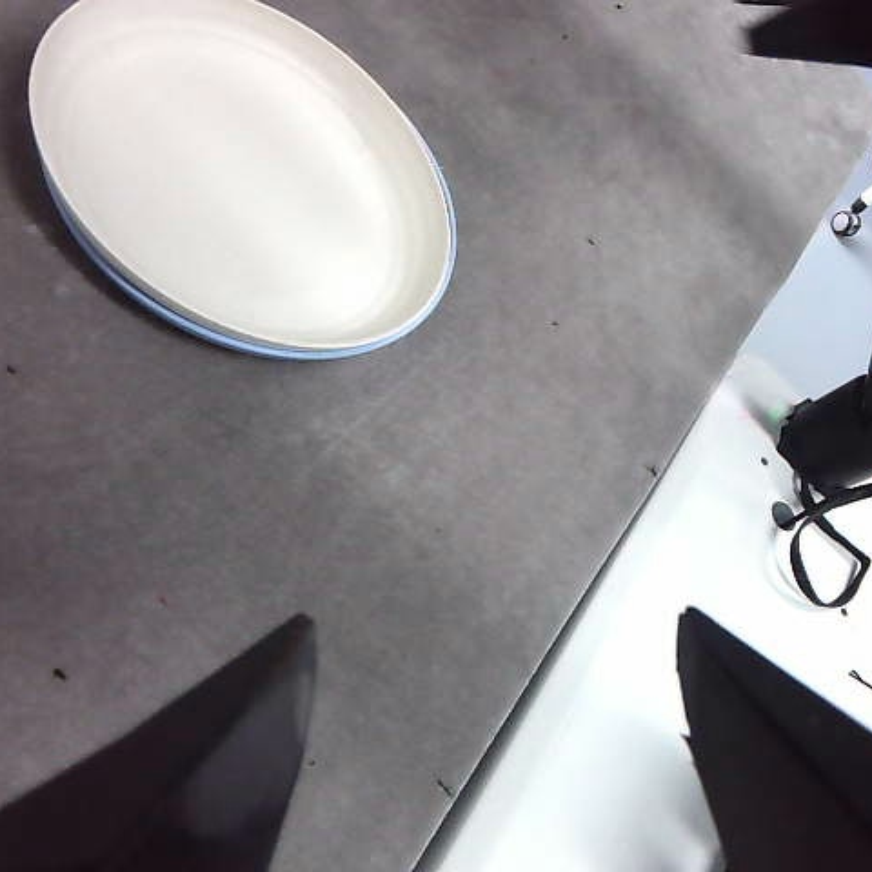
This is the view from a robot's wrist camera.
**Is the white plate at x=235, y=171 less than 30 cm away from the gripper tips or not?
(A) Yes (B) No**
B

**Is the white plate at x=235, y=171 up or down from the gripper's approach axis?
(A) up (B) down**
A

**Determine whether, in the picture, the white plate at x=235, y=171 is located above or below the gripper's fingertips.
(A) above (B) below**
A

